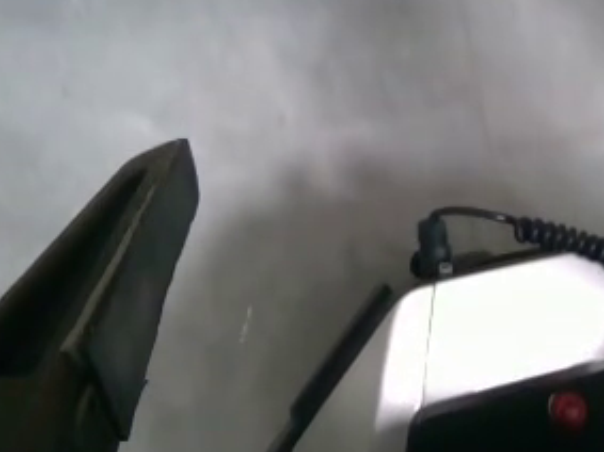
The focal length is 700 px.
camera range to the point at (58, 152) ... 73 cm
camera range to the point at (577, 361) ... 53 cm
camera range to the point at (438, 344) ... 52 cm
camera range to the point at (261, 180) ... 76 cm
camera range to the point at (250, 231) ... 76 cm
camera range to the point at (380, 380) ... 52 cm
